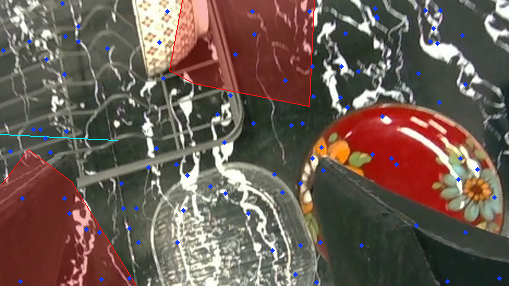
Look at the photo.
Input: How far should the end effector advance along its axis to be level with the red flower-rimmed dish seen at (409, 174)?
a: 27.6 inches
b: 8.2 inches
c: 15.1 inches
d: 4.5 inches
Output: d
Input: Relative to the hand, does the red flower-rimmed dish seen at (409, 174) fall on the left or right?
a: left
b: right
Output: b
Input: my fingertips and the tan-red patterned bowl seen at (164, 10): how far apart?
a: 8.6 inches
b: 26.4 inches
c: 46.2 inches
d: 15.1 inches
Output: a
